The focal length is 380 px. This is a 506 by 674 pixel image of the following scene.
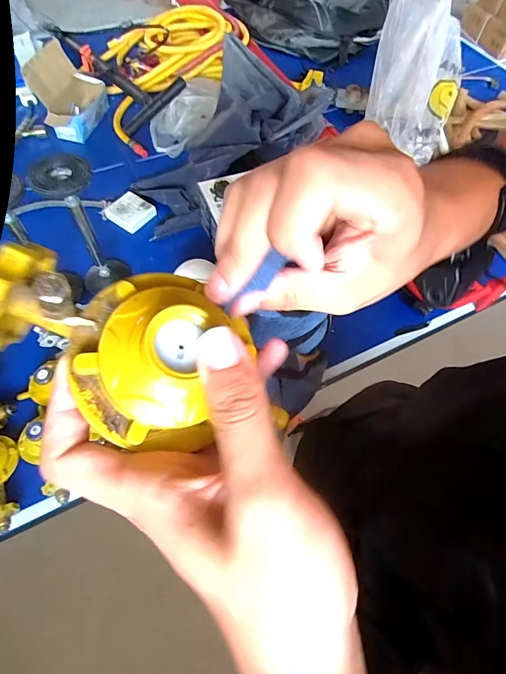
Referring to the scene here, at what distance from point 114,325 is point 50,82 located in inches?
48.76

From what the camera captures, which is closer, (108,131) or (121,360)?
(121,360)

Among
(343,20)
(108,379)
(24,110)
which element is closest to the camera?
(108,379)

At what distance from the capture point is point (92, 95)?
1.149 m

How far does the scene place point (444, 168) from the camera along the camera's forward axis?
0.751 ft

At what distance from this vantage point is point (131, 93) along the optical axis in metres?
1.117

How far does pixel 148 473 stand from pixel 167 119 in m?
1.144

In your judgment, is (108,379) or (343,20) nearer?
(108,379)

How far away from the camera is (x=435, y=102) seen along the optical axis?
1040 millimetres

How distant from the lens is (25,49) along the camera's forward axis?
1.368 metres

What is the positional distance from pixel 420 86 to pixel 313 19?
55.4cm

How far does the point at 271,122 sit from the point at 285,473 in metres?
0.921

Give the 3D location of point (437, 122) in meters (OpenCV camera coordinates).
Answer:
(0.513, -0.598, 1.045)

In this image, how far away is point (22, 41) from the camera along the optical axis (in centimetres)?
135.7

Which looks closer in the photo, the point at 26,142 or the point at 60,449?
the point at 60,449

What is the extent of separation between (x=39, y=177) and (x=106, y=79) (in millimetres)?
779

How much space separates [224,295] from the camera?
0.170 m

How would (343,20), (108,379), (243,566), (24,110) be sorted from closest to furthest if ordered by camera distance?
(243,566) → (108,379) → (24,110) → (343,20)

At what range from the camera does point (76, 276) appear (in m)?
0.880

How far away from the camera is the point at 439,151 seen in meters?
1.075

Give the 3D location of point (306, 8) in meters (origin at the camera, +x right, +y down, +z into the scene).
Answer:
(0.181, -1.124, 1.286)

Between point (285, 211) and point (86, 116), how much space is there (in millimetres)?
1181

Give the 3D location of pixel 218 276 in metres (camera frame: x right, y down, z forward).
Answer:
(-0.016, -0.027, 0.169)
